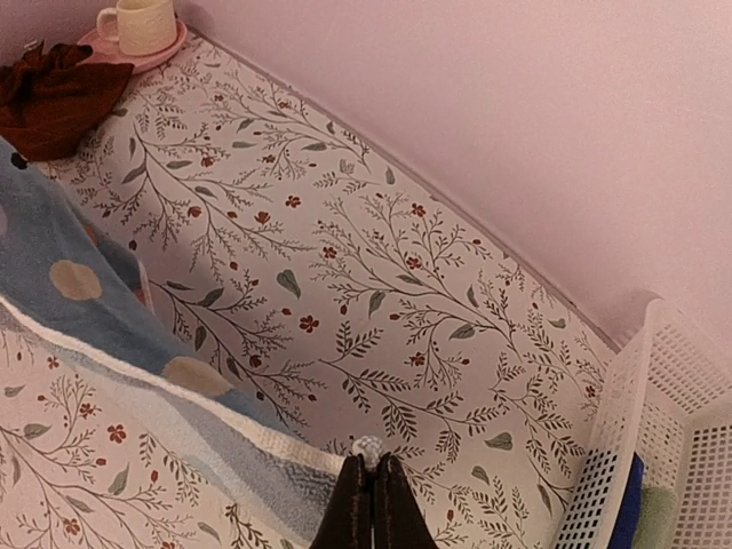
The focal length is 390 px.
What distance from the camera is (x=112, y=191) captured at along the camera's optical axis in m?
0.365

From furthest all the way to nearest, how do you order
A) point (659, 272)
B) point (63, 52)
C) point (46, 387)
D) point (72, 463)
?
point (63, 52), point (659, 272), point (46, 387), point (72, 463)

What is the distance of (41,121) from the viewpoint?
0.380 m

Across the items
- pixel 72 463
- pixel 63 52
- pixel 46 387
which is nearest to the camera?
pixel 72 463

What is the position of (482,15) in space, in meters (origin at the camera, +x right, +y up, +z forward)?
(0.112, 0.251, 0.314)

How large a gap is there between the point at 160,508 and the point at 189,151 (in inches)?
14.88

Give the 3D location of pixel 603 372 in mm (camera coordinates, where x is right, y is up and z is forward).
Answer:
(288, -123, 407)

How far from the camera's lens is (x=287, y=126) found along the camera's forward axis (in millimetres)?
475

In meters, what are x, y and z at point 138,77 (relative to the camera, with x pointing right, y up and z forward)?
(-0.344, 0.292, 0.466)

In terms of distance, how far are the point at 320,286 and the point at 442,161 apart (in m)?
0.221

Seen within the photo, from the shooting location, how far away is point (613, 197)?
1.136ft

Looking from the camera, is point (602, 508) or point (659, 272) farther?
point (659, 272)

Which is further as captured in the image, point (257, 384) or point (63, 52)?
point (63, 52)

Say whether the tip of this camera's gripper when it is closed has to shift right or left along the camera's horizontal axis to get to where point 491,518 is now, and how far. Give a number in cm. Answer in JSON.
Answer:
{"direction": "right", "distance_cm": 11.1}

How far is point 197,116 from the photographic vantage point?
17.69 inches

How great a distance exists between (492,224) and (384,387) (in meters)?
0.252

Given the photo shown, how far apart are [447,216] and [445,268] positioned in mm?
74

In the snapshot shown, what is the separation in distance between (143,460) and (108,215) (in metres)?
0.252

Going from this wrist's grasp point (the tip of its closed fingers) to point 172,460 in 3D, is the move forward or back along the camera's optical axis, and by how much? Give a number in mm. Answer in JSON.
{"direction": "forward", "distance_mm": 168}

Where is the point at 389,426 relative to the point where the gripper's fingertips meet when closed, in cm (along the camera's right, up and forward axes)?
(1.7, -8.2, 22.9)

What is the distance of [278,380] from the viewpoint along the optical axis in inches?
12.56

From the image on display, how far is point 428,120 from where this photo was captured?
1.431 feet

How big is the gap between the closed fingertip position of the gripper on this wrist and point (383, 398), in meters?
0.248

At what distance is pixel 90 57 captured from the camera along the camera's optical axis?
42.1cm

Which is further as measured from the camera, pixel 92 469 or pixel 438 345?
pixel 438 345

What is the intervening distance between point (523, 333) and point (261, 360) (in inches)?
10.87

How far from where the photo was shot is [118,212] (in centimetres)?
35.6
